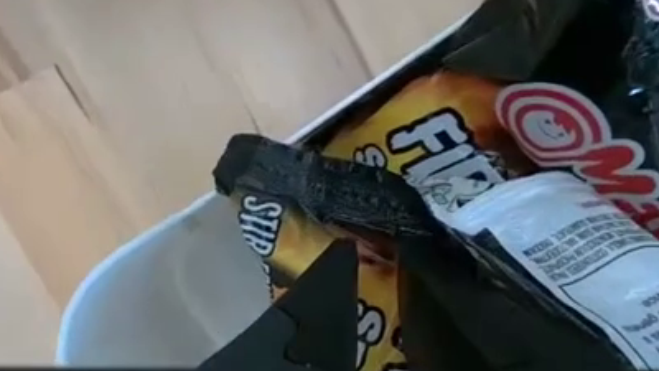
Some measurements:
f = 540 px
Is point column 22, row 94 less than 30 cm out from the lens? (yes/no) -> Yes.
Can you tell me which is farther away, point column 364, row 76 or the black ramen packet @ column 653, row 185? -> Point column 364, row 76.
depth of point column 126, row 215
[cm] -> 17.3 cm.
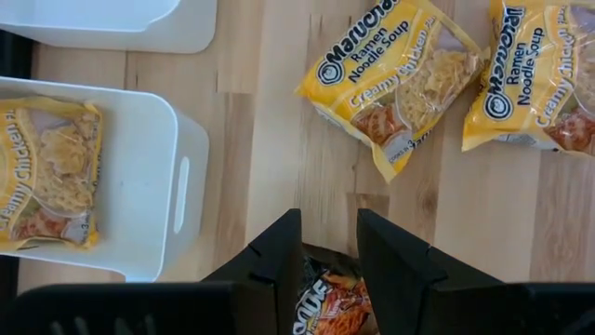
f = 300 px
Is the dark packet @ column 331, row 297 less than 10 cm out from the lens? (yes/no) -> No.
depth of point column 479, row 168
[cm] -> 27.1 cm.
